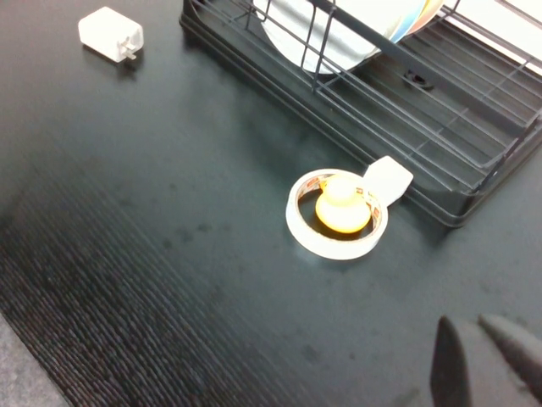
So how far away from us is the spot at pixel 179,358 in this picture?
~38.9 centimetres
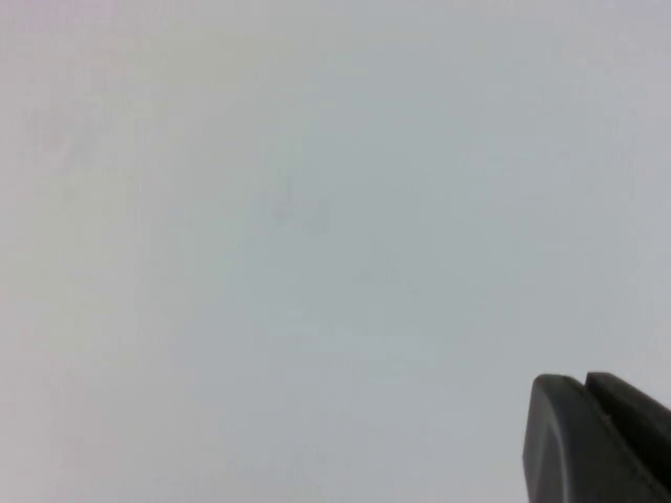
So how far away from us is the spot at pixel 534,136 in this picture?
~39.4 centimetres
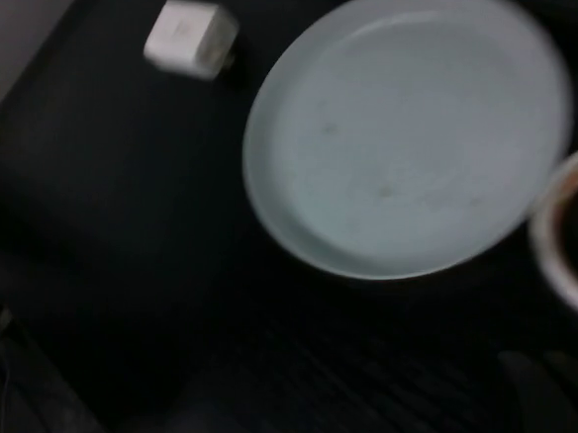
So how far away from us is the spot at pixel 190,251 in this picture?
~40.6 centimetres
